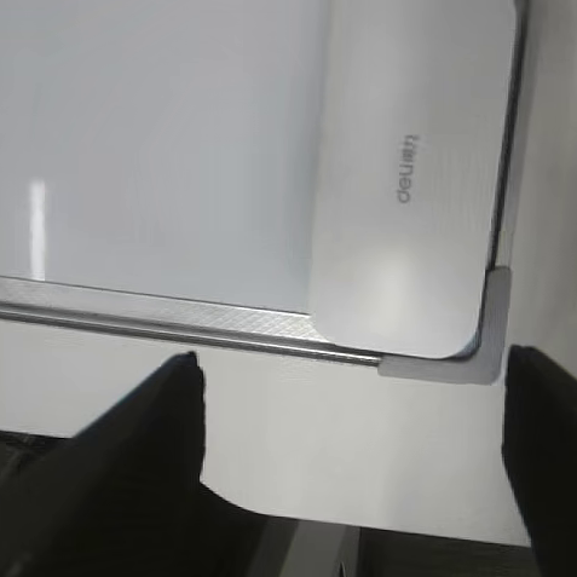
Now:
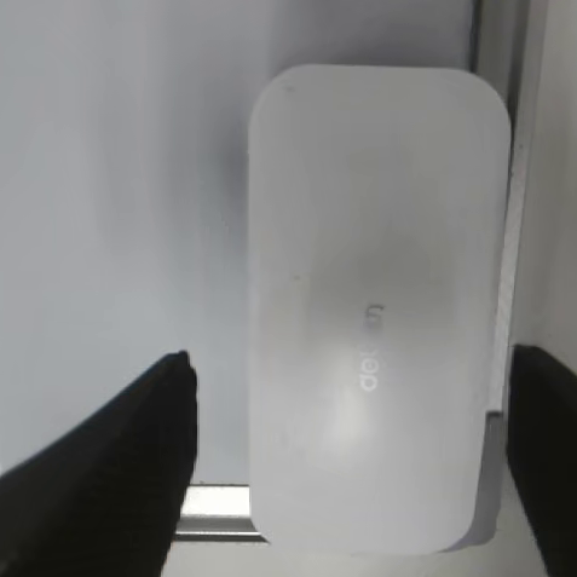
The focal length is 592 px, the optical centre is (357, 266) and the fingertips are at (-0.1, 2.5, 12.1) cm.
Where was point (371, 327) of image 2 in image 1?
[407, 153]
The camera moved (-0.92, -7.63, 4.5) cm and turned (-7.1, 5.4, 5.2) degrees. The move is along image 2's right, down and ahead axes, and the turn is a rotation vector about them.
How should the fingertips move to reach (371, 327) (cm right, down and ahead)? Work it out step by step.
Match in image 1: (407, 153)
Lens distortion: small
Corrected for the turn = (407, 153) rotated by (7.1, -5.4, -5.2) degrees = (338, 74)
Parallax in y = 74 − 327 = -253 px
Pixels from centre = 74 − 266 = -192 px
Depth = (focal length × move down − pixels from centre × move ahead) / parallax = (592 × (-7.63) − (-192) × 4.5) / (-253) = (-4516.96 − (-864)) / (-253) = -3652.96 / (-253) = 14.4 cm
Right of the camera = (x − centre x) × depth / focal length = (371 − 357) × 14.4 / 592 = 0.3 cm
Down from the camera = (y − centre y) × depth / focal length = (327 − 266) × 14.4 / 592 = 1.5 cm
Offset = (right, down, depth) − fingertips = (0.3, 1.5, 14.4) − (-0.1, 2.5, 12.1) = (0.4, -1.0, 2.3) cm
Would closing now pinch that exact spot? no
